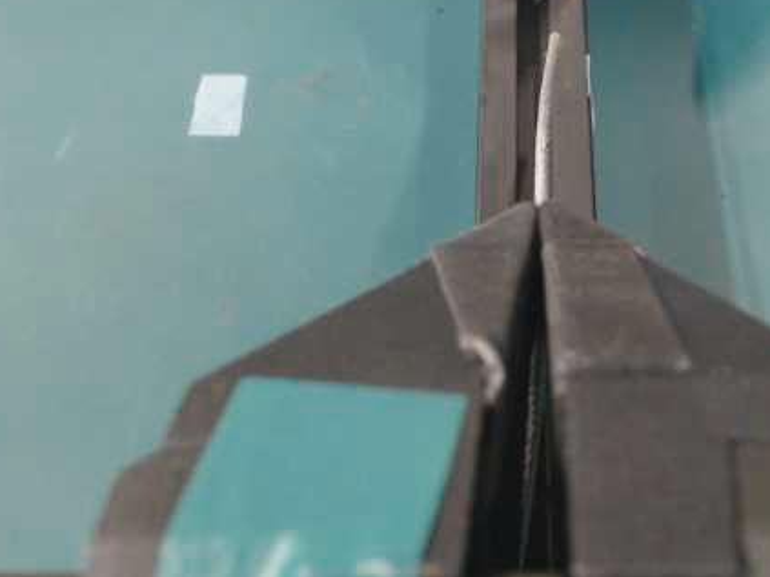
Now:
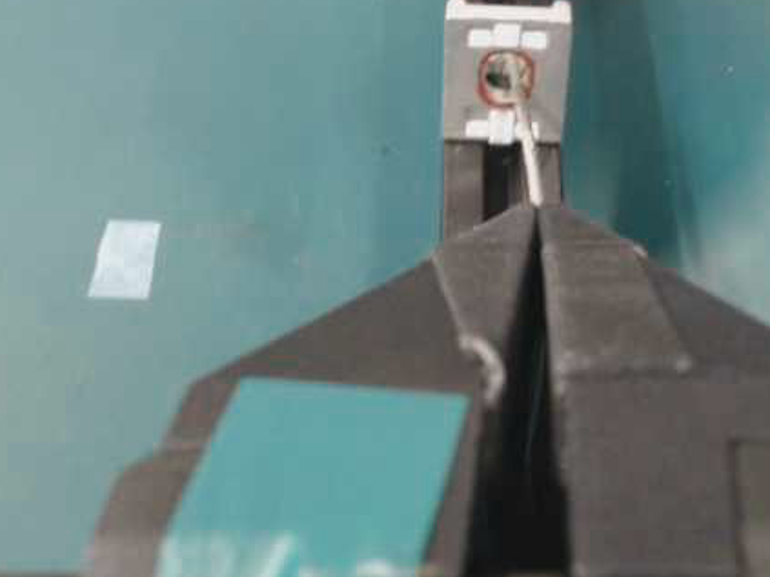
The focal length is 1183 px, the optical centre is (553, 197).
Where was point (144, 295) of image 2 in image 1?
[236, 134]
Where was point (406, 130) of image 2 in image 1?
out of view
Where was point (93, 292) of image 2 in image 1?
[193, 131]
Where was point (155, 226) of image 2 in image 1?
[242, 79]
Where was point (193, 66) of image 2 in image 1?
out of view
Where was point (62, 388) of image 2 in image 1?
[170, 209]
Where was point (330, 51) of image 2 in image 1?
out of view
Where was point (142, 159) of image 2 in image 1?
[229, 23]
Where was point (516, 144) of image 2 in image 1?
out of view
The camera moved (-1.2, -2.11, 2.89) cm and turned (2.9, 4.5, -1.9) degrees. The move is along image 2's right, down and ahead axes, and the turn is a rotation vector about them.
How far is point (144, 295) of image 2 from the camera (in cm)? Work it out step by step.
Same point in image 1: (236, 134)
Lens distortion: small
Without the rotation = (236, 134) rotated by (-2.9, -4.5, 1.9) degrees = (136, 181)
Parallax in y = 181 - 295 = -114 px
Pixels from centre = 181 - 197 = -16 px
Depth = (focal length × move down - pixels from centre × move ahead) / parallax = (1183 × (-2.11) - (-16) × 2.89) / (-114) = (-2496.13 - (-46.24)) / (-114) = -2449.89 / (-114) = 21.5 cm
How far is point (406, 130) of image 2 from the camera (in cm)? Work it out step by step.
Same point in image 1: out of view, so can't triangulate
Depth ≈ 24.7 cm
